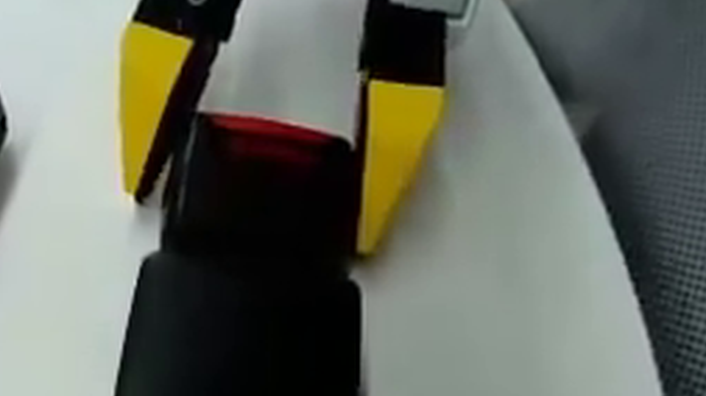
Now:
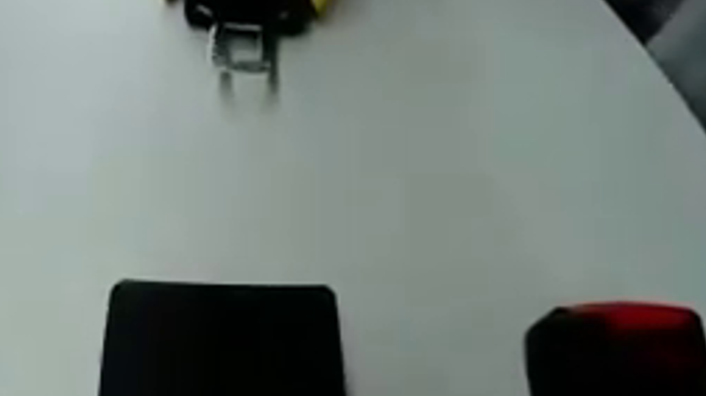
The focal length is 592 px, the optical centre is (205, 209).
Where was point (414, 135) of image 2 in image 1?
hidden
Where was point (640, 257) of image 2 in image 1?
hidden
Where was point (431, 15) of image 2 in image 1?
out of view
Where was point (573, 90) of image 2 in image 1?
hidden
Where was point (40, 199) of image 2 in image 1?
out of view
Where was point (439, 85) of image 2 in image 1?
out of view
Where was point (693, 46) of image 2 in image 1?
out of view
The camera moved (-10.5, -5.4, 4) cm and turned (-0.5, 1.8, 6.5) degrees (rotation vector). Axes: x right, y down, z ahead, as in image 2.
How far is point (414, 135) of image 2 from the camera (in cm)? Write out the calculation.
Same point in image 1: hidden, so can't triangulate
Depth by eye ≈ 20.0 cm
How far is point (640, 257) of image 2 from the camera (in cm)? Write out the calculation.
Same point in image 1: hidden, so can't triangulate
Depth by eye ≈ 17.0 cm
